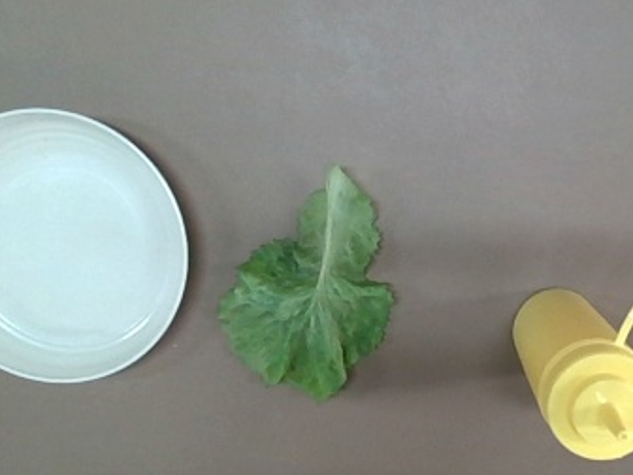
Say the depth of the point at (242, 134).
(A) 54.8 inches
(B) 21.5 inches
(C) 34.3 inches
B
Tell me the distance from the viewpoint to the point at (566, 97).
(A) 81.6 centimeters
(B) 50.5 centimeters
B
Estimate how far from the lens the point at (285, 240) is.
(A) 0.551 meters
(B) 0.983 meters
A
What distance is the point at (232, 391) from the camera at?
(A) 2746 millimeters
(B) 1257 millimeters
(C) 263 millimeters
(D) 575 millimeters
D
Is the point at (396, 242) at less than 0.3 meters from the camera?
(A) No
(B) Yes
A
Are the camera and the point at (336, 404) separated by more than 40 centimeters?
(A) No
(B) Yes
B
